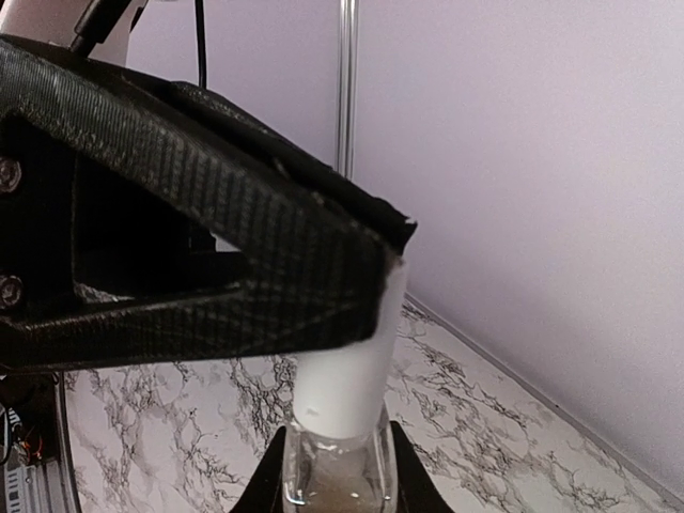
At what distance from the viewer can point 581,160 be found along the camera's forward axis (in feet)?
1.387

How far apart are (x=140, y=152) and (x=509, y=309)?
2.141 ft

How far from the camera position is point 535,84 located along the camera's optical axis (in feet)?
1.462

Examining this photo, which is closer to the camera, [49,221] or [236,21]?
[49,221]

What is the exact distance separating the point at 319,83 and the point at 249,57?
17.6cm

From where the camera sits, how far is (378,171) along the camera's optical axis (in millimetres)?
793

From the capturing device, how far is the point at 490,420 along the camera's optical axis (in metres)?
0.507

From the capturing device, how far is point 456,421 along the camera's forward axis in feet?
1.673

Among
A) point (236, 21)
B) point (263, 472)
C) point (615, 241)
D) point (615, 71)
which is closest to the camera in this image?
point (263, 472)

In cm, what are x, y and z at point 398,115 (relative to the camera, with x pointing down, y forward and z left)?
(-27.6, 70.0, -13.2)

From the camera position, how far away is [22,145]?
4.8cm

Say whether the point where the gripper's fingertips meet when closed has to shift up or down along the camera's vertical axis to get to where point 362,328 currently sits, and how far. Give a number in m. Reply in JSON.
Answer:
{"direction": "up", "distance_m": 0.042}

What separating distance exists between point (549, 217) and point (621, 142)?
16.3 centimetres

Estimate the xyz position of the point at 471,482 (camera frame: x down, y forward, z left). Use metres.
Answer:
(0.317, 0.417, -0.193)

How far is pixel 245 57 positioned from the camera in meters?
0.637

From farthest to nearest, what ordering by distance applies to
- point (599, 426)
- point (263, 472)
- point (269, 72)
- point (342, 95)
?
point (342, 95) → point (269, 72) → point (599, 426) → point (263, 472)

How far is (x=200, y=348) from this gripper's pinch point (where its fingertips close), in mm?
60

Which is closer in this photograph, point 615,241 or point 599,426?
point 615,241

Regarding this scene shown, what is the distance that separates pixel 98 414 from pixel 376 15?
2.999 ft

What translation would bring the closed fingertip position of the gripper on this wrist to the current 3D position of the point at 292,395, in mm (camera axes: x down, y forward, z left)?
(176, 465, 65)

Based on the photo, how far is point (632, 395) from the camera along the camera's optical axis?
16.03 inches

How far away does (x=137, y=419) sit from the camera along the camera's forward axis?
488 mm

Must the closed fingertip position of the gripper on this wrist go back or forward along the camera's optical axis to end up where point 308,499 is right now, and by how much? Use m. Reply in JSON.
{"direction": "back", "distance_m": 0.032}

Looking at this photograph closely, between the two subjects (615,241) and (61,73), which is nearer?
(61,73)

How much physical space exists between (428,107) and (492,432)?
0.570 metres

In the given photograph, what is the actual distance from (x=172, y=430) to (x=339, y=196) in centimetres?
55.3

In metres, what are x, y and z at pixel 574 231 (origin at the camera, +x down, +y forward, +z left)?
(-0.032, 0.459, -0.354)
